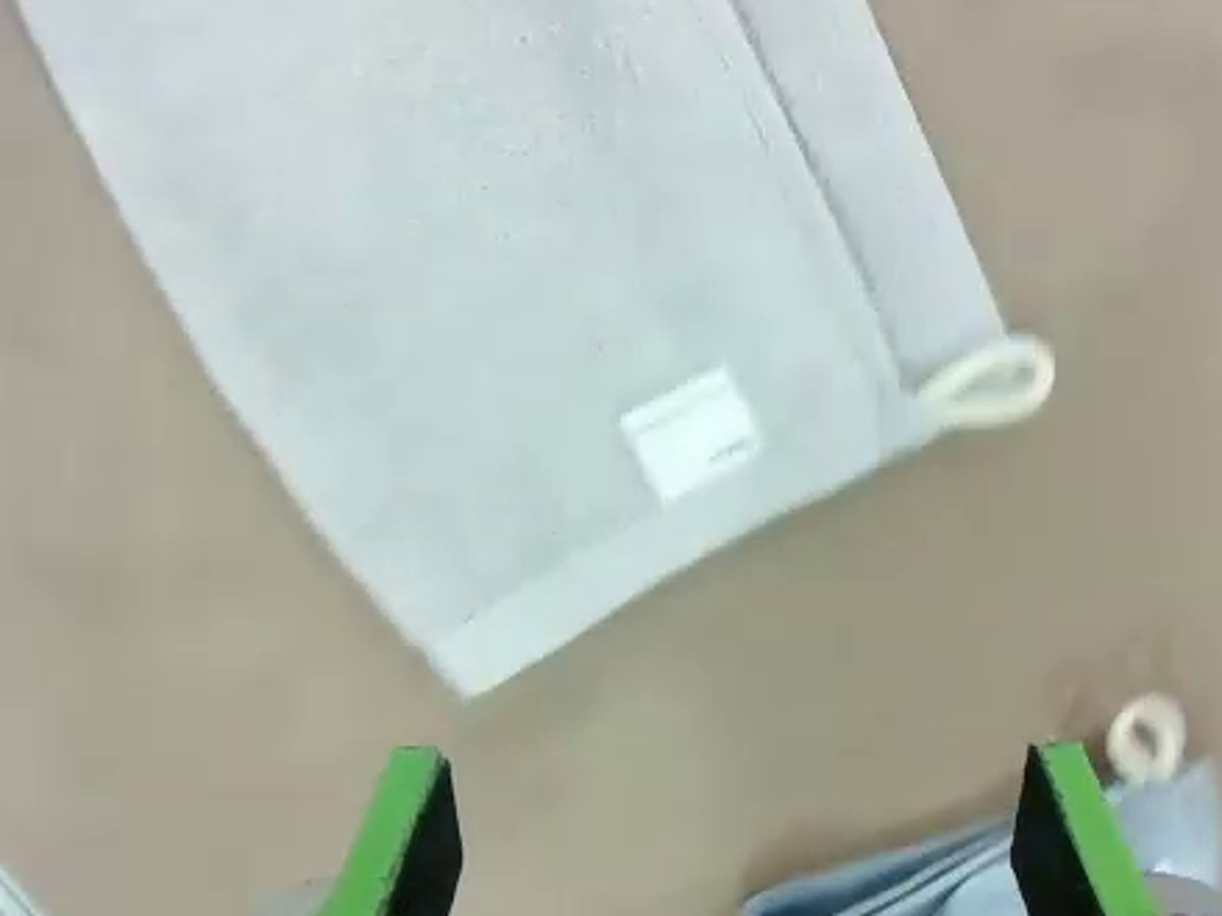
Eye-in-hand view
Operator: Give me the direct distance from the towel at pixel column 505, row 140 to the white label at pixel column 688, row 435. (Unit: mm)
Robot: Close to 91 mm.
Operator: I'd like to know the width of the white label at pixel column 688, row 435. (Unit: mm)
Robot: Around 33 mm, I'd say.
Operator: How much distance separates the camera from the towel at pixel column 505, row 140 in mm?
Robot: Its depth is about 237 mm.
